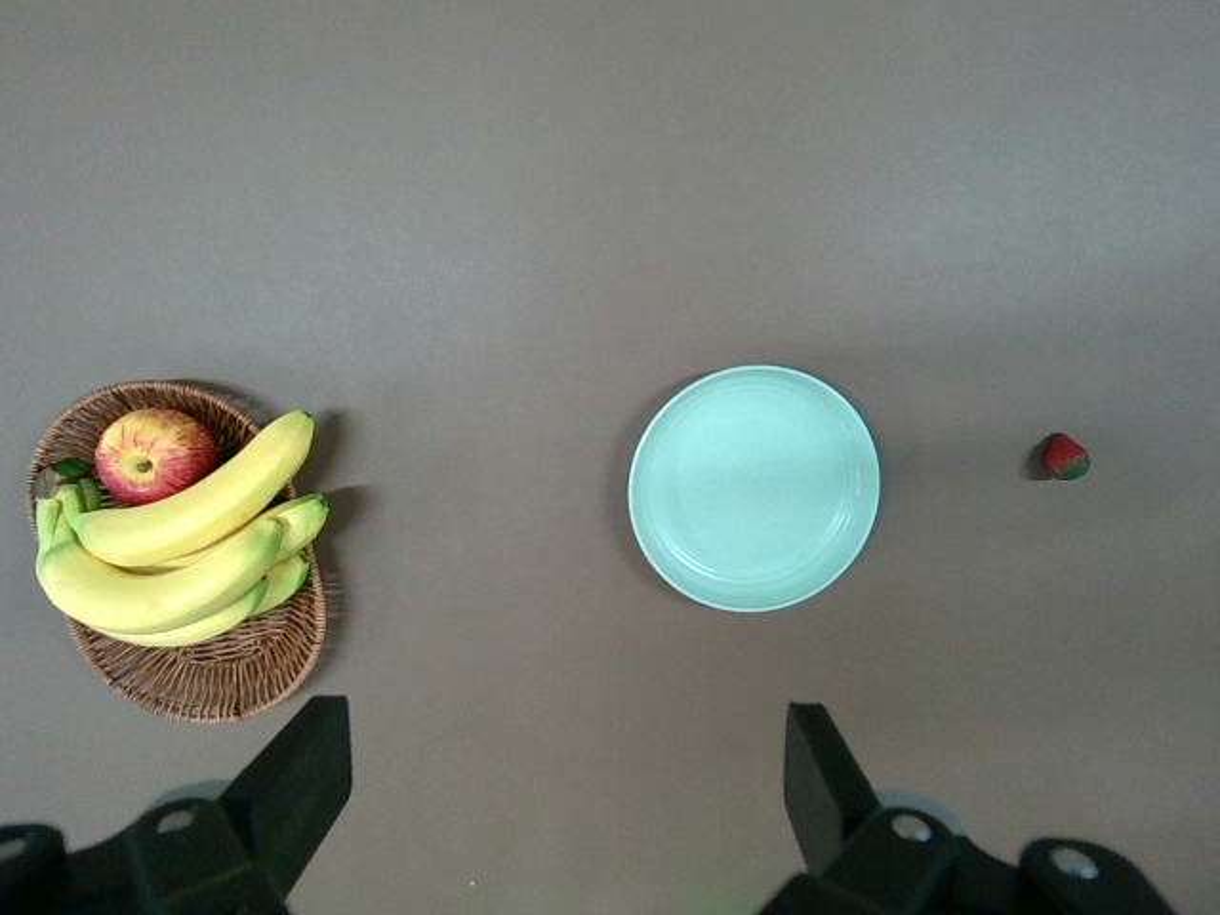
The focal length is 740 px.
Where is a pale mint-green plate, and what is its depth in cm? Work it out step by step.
Pixel: (755, 475)
Edge pixels: (630, 488), (879, 488)
Size in pixels = 879 − 630 = 249 px
True size ≈ 19.7 cm
Distance = focal length × true size / size in pixels = 740 × 19.7 / 249 = 58.5 cm
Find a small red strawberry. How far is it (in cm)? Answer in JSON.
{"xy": [1064, 458], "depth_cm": 58.2}
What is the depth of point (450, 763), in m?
0.644
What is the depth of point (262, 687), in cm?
60.3
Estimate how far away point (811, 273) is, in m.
0.572
